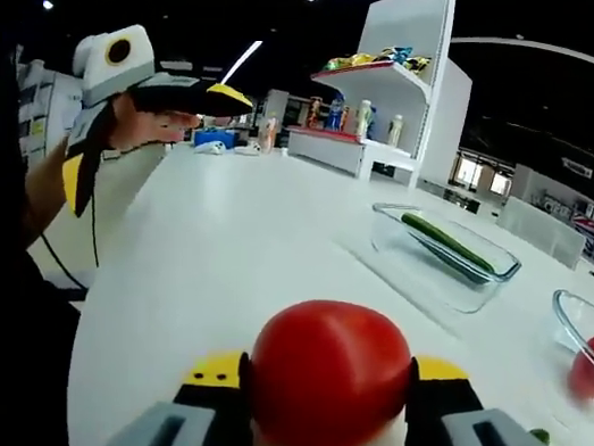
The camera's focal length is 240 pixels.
> Distance from camera to the red tomato at column 331, row 374: does it exceed 4 centimetres?
yep
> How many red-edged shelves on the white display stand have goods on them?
Two shelves.
> Who's farther from the camera here, the spot at pixel column 152, row 315 or the white table at column 214, row 264?
the white table at column 214, row 264
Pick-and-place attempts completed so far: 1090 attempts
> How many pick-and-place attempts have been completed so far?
1090 attempts
> What's the depth of the spot at pixel column 356, row 414 in this frame?
5.6 centimetres
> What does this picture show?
A gripper holds a red, round tomato over a white table with glass containers, while a person's hand with another gripper device is at the left and a stocked display shelf stands behind.
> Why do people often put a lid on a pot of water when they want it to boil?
The lid traps heat, so the water boils sooner.
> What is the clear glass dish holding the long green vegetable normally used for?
It is normally used for holding, storing or baking food.
